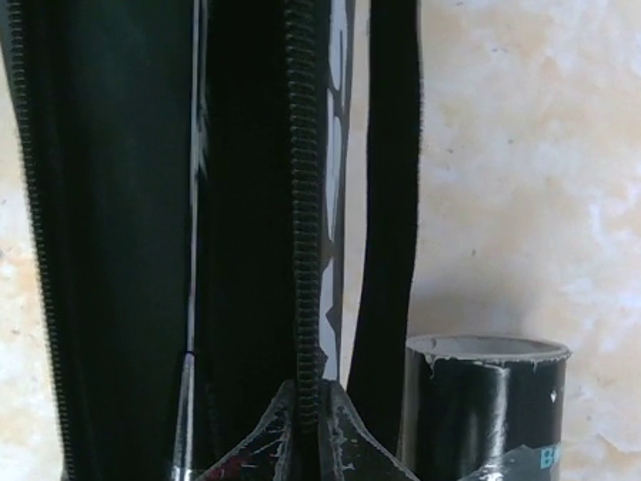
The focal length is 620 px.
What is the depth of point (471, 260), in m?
0.292
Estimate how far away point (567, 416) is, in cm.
30.4
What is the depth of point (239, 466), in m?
0.093
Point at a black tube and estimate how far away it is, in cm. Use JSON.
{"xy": [483, 421], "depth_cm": 23.5}
